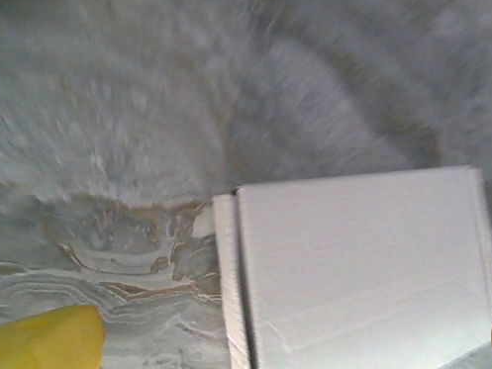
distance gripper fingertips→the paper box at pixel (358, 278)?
The gap between the jaw tips and the paper box is about 5.3 inches.
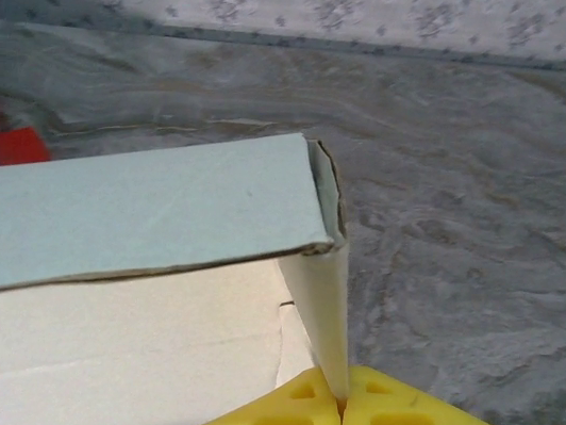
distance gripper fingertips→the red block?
The gap between the jaw tips and the red block is about 14.4 inches.
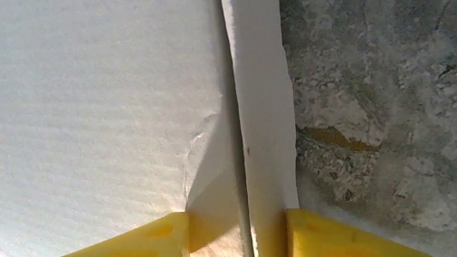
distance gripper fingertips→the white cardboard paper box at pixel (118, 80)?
The gap between the jaw tips and the white cardboard paper box is about 2.1 inches.
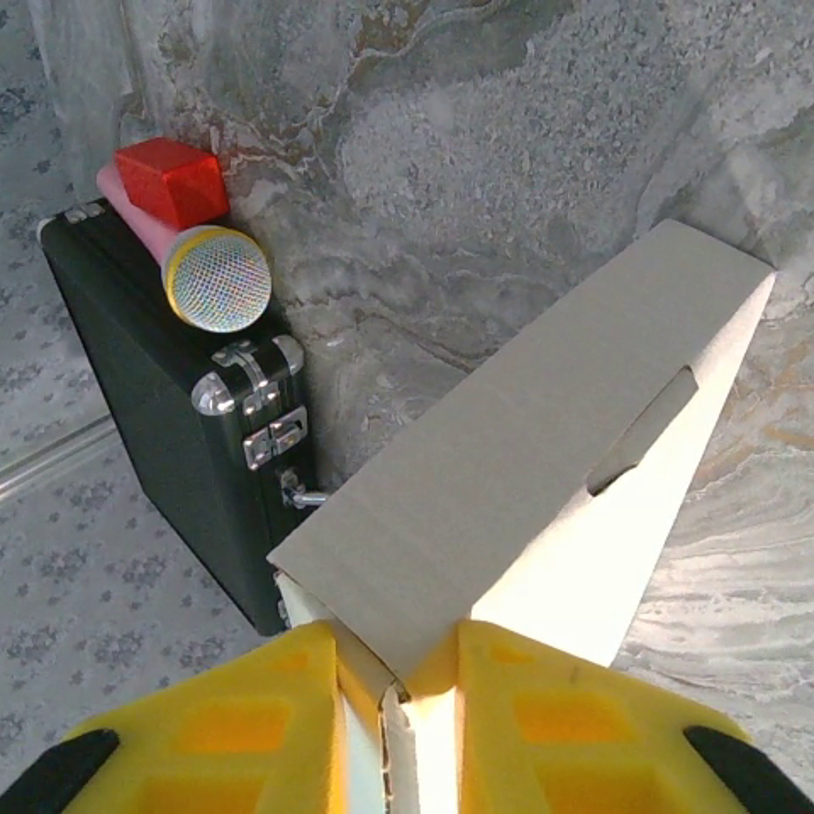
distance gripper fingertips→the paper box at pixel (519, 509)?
The gap between the jaw tips and the paper box at pixel (519, 509) is about 1.1 inches.
